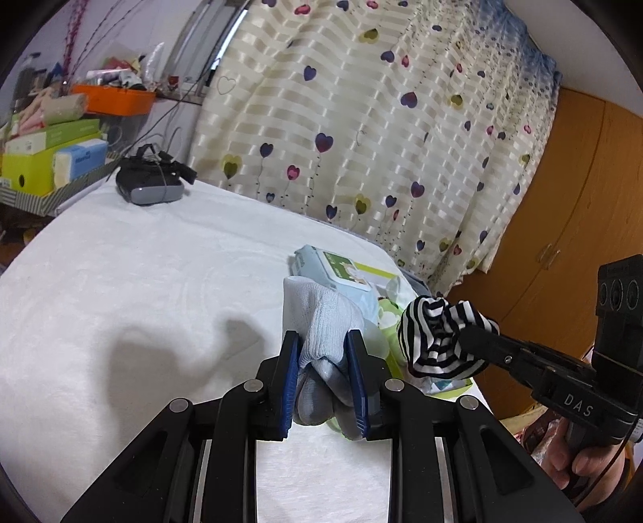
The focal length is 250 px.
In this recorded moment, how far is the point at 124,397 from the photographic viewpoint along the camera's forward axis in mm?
137

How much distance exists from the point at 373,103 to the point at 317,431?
0.80 meters

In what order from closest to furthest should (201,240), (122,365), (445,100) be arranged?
(122,365), (201,240), (445,100)

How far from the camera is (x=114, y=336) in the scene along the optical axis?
0.17 meters

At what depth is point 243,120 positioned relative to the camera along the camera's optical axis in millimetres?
581

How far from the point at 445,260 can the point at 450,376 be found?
1071 millimetres

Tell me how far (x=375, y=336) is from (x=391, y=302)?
0.13 metres

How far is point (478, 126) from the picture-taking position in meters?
0.71

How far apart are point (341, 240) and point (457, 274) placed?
72.4 centimetres

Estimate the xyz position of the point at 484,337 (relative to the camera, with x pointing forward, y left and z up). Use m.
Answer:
(0.131, -0.106, -0.041)

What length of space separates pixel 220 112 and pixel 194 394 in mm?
640

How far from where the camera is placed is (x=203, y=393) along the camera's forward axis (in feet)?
0.60

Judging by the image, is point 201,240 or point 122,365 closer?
point 122,365

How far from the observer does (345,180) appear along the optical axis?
0.77 meters

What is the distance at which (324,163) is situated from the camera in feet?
2.49

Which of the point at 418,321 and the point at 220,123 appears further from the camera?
the point at 220,123

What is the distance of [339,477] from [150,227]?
416mm

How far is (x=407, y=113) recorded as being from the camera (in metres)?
0.67

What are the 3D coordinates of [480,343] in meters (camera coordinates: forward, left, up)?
(0.132, -0.103, -0.046)

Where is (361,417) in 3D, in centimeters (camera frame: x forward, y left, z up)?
(6.8, -1.3, -4.5)

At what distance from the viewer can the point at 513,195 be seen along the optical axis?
0.83m

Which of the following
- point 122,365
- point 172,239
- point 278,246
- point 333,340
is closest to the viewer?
point 333,340

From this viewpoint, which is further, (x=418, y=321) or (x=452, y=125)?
(x=452, y=125)
